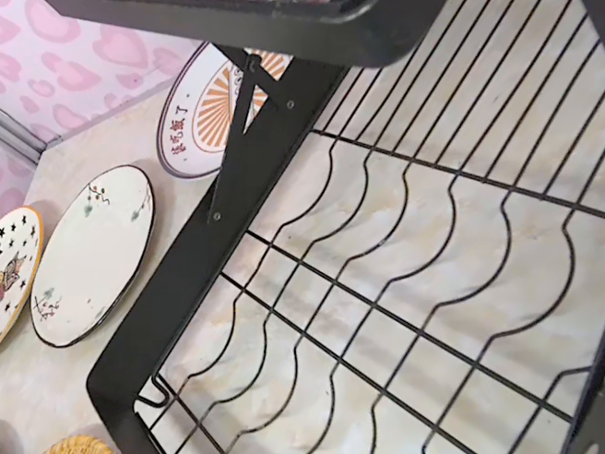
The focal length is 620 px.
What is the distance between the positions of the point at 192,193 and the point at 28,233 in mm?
291

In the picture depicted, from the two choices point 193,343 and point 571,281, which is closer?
point 571,281

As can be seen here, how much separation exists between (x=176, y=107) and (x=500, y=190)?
390 mm

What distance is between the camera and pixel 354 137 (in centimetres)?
46.7

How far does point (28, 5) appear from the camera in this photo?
70.2cm

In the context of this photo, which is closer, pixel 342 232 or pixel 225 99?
pixel 342 232

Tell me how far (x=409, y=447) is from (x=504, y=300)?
3.38 inches

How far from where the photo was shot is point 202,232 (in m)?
0.47

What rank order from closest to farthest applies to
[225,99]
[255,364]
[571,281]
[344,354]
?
[571,281]
[344,354]
[255,364]
[225,99]

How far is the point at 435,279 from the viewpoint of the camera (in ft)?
1.22

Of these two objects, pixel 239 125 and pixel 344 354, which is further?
pixel 239 125

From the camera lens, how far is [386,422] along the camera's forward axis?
0.35 m

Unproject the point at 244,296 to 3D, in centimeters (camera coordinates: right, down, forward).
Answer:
(-4.6, 4.8, 45.8)

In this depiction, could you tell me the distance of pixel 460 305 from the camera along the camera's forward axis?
356mm

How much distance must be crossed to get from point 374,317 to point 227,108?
312 millimetres

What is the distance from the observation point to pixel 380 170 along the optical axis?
1.429 ft

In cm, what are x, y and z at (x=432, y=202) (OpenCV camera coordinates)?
(7.4, -1.3, 39.7)

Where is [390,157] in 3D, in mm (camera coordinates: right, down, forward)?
(54, -43, 436)

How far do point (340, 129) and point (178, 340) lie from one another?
0.19m

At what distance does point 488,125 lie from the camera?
1.302 feet

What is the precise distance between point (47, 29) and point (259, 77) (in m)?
0.42

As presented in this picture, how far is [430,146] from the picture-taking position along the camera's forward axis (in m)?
0.42

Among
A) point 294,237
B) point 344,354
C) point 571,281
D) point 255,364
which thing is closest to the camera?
point 571,281
